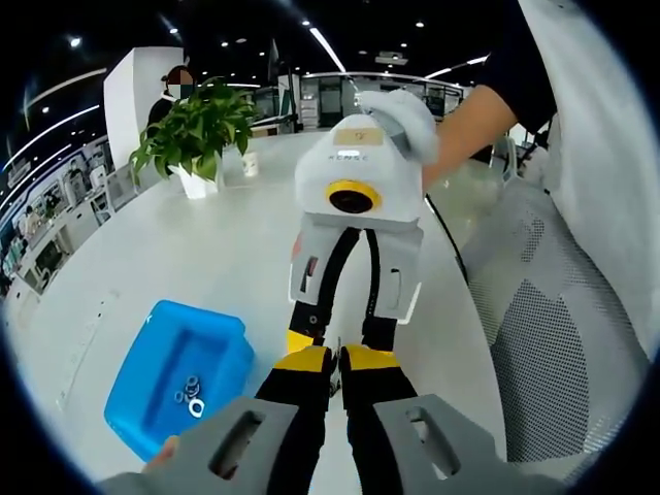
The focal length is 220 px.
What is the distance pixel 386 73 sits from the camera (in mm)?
4124

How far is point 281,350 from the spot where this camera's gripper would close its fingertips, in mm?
113

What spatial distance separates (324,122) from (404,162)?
19.930 feet

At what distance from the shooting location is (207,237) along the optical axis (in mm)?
372

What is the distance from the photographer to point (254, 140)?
1.410 meters

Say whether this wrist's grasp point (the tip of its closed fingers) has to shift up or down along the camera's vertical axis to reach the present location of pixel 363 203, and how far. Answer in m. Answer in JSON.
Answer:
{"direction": "up", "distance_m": 0.081}

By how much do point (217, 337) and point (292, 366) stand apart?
0.161 meters

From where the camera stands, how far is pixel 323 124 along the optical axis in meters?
5.207

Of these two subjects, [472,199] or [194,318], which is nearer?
[194,318]

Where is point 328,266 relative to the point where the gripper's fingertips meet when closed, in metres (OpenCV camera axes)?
(-0.008, -0.046, 0.037)

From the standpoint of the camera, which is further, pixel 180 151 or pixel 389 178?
pixel 180 151

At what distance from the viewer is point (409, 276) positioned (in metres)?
0.136

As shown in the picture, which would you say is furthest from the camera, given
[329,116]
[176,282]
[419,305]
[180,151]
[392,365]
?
[329,116]

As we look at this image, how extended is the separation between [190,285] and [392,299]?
0.290 metres

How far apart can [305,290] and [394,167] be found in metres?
0.101

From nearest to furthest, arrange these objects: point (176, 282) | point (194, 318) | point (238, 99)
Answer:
point (194, 318) < point (176, 282) < point (238, 99)

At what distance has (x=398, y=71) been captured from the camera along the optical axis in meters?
4.006

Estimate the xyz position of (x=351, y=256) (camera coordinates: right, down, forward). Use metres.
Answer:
(0.025, 0.012, 0.317)

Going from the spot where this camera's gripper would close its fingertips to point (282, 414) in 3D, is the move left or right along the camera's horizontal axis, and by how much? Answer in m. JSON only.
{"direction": "left", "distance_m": 0.019}

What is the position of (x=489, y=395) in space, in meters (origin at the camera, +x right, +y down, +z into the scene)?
(0.153, 0.145, 0.135)

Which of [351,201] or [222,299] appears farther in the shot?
[222,299]

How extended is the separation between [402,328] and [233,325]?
17.1cm

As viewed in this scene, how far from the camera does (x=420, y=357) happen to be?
18.6cm

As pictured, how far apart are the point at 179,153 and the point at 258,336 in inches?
18.15

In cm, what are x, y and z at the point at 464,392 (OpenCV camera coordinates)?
(12.5, 13.8, 14.6)

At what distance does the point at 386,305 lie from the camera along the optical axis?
5.30 inches

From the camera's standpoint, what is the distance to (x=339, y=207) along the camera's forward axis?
114 mm
